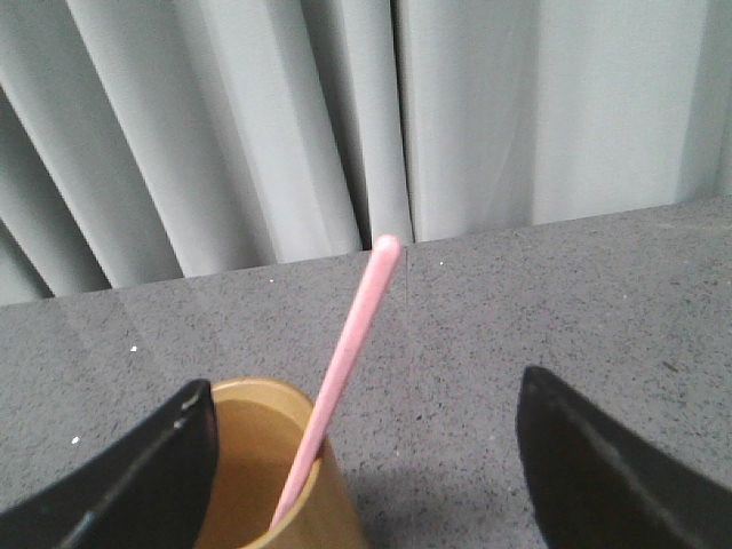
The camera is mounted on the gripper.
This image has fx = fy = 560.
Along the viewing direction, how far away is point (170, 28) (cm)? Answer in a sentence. The camera sees point (170, 28) at a depth of 47.3 centimetres.
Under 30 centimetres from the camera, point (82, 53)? no
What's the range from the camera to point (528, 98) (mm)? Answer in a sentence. Seen from the camera, point (528, 98) lies at a depth of 502 millimetres.
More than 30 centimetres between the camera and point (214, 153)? yes
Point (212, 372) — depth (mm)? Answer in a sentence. The estimated depth of point (212, 372) from the camera is 449 millimetres.
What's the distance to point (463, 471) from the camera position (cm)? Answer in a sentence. Point (463, 471) has a depth from the camera of 33.2 centimetres.
